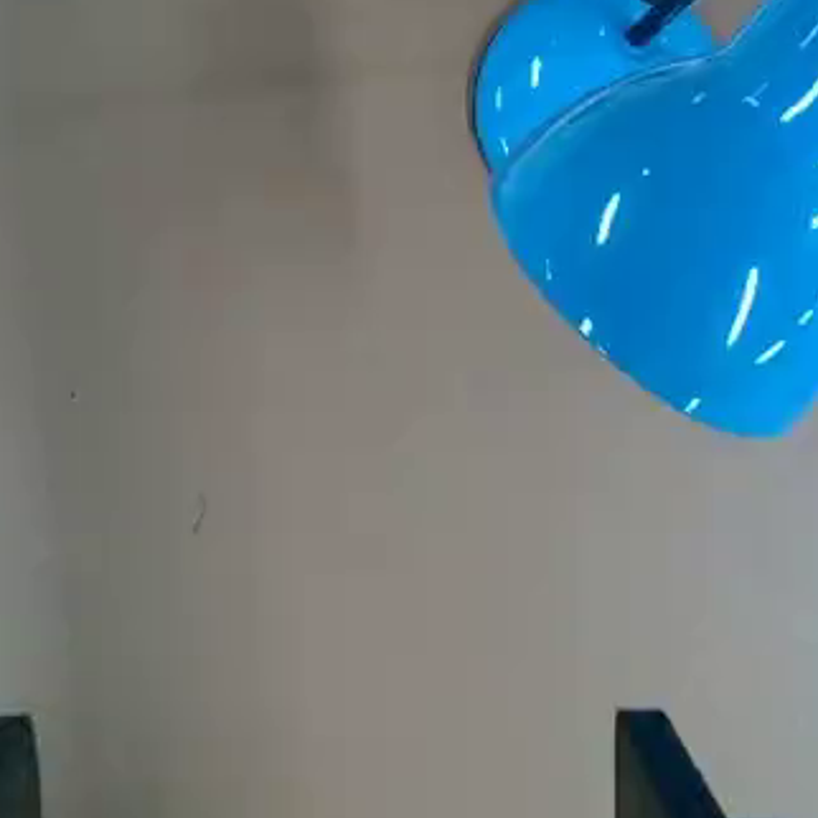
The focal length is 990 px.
(1) In the direction the gripper is pointing, how far off is the blue lamp @ <694, 191> in centimetres?
Solution: 7.9 centimeters
(2) How big a vertical shift, in the gripper's own frame, aims the gripper at the blue lamp @ <694, 191> in centimetres?
Solution: 8.8 centimeters up
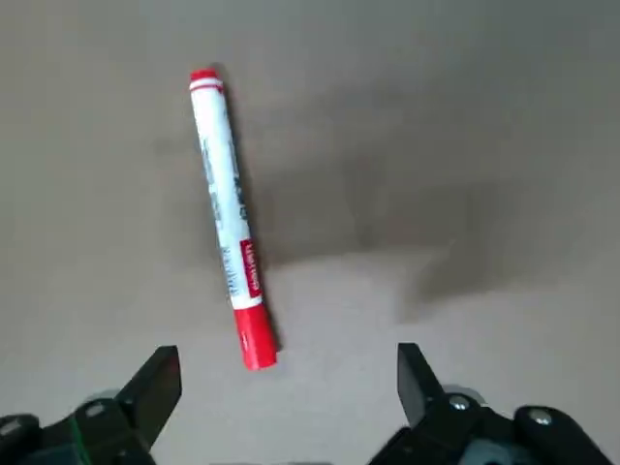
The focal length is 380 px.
(3) In the direction the gripper is pointing, how far off is the red cap @ <255, 331> in centimetres?
Solution: 2.4 centimeters
(4) How big a vertical shift, in the gripper's own frame, aims the gripper at the red cap @ <255, 331> in centimetres?
Solution: 0.5 centimeters up
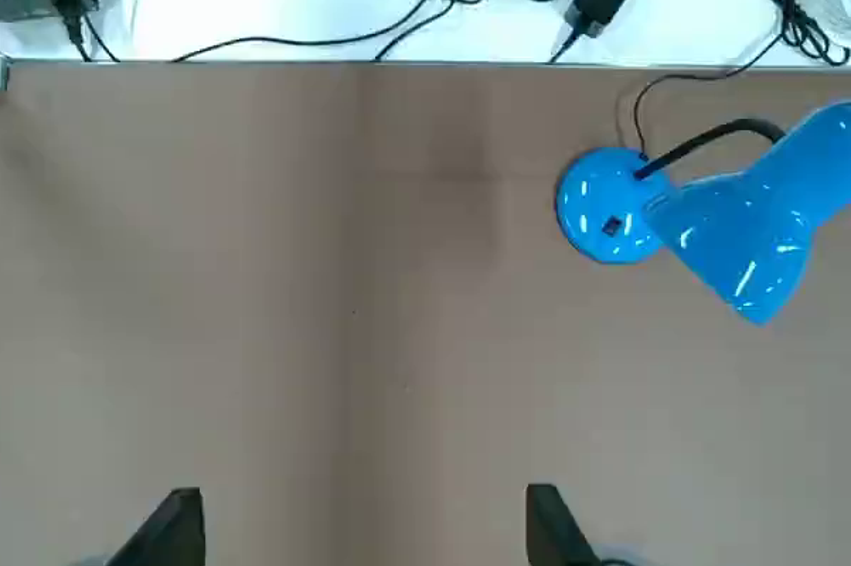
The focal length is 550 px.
(5) In the direction the gripper is pointing, how far off is the blue lamp @ <739, 229> in centimetres?
Solution: 17.3 centimeters
(6) How big a vertical shift, in the gripper's own frame, aims the gripper at the blue lamp @ <739, 229> in centimetres?
Solution: 7.4 centimeters up
